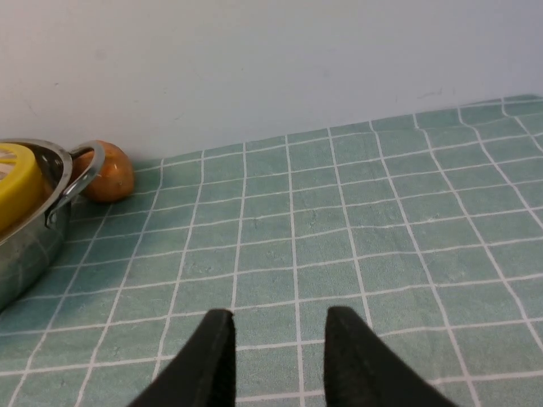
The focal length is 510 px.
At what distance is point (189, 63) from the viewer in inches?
21.56

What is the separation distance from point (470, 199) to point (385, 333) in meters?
0.170

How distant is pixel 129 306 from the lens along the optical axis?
396 mm

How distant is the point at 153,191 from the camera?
55.2 centimetres

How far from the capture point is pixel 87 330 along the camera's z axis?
380 mm

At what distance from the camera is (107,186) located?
0.516m

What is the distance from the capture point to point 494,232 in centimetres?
39.6

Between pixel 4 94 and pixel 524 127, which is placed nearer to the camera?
pixel 524 127

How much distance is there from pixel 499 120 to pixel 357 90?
151 mm

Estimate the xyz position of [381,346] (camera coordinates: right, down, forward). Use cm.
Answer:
(2.0, 2.6, 9.5)

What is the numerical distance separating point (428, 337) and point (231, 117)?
0.351m

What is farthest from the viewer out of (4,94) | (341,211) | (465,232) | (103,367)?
(4,94)

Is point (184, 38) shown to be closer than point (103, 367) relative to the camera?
No

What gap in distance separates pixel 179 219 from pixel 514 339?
1.008ft

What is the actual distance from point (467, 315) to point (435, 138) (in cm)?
25.4

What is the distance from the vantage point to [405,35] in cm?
53.7

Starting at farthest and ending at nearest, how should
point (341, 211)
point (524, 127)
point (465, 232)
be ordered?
point (524, 127)
point (341, 211)
point (465, 232)

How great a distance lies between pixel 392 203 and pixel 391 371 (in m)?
0.380

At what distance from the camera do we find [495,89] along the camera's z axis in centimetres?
57.2

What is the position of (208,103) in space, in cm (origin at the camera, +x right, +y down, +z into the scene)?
(-7.0, -11.2, 57.4)

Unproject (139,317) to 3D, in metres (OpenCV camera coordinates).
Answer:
(-0.099, 0.086, 0.382)

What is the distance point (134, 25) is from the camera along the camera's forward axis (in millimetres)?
525

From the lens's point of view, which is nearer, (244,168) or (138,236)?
(138,236)
